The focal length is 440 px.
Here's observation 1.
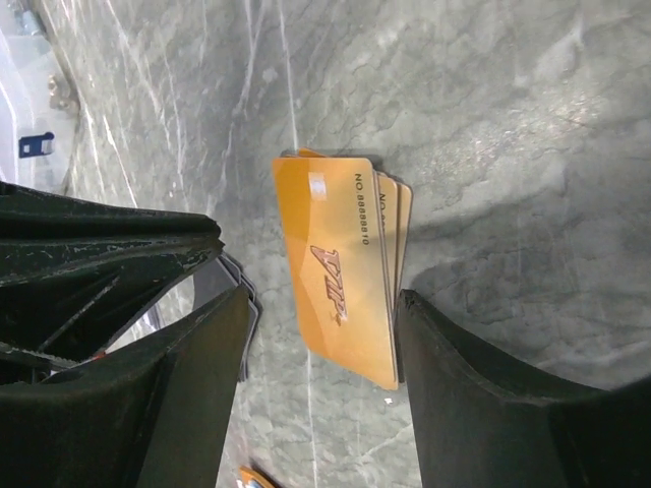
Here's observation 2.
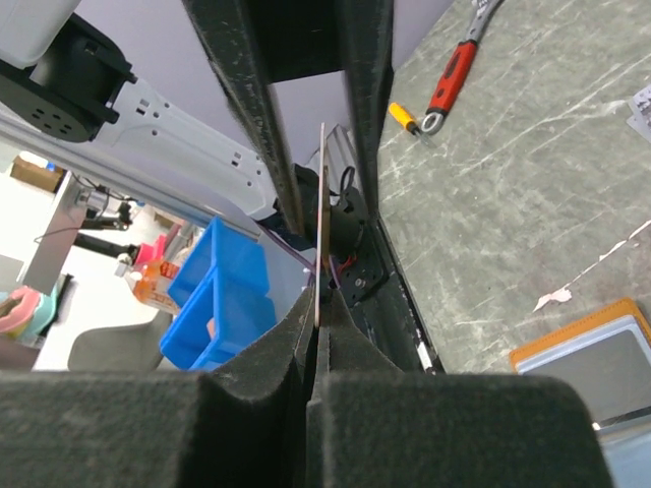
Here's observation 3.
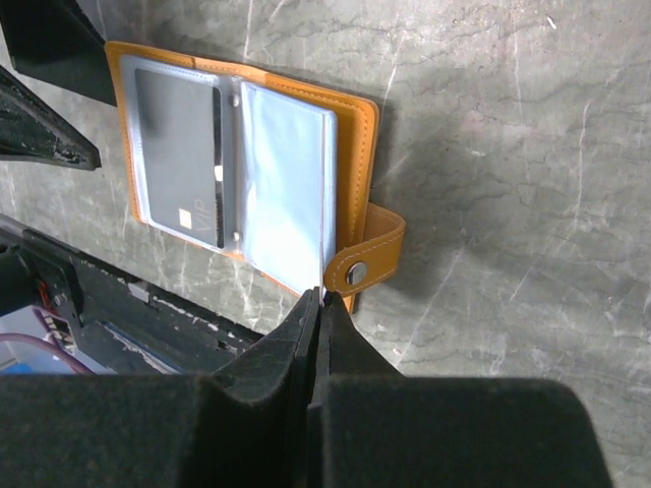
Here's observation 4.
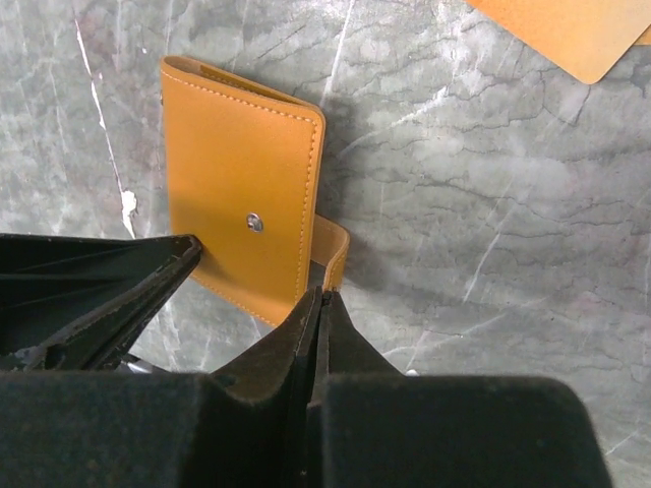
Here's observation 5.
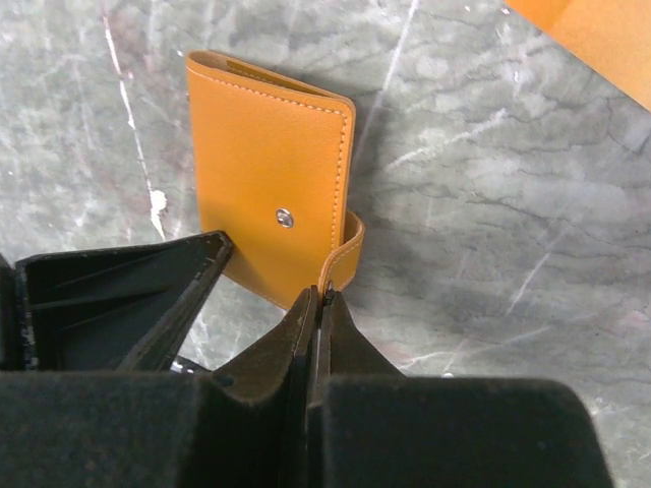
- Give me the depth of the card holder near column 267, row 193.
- about 17.3 centimeters
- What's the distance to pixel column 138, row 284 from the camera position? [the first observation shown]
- about 18.9 centimeters
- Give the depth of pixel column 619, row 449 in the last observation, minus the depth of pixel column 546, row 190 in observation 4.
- 3.7 centimeters
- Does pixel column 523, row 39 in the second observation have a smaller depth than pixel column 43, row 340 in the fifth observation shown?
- no
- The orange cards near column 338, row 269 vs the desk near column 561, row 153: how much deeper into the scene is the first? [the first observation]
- about 6.9 centimeters
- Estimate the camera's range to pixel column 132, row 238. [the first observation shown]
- about 17.8 centimeters
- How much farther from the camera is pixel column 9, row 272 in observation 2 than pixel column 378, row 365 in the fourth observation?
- 296.2 centimeters
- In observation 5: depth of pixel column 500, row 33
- about 12.3 centimeters
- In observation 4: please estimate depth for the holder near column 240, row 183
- about 17.4 centimeters
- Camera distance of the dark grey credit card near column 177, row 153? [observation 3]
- about 22.7 centimeters
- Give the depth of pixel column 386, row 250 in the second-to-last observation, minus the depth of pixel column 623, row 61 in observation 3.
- 5.6 centimeters
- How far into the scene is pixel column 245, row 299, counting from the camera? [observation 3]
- about 26.8 centimeters
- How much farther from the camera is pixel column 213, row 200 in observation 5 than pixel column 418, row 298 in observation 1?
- 6.5 centimeters
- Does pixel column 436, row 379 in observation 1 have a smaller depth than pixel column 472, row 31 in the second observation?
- yes
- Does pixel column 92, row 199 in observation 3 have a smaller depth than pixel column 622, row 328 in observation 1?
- no
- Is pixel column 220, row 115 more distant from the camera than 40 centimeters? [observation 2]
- yes
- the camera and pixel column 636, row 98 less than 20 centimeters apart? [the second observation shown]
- no
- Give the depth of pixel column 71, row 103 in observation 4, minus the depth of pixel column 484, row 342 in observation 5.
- 5.7 centimeters
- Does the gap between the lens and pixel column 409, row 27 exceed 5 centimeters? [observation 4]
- yes
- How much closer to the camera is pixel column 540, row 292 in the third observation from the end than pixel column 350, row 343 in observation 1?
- 2.8 centimeters
